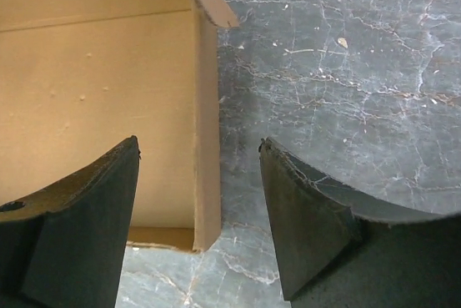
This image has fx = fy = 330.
* **the neat carton at [79, 16] distance along gripper axis:** 15.0 cm.
* **required lateral move for the neat carton at [79, 16]:** Left.
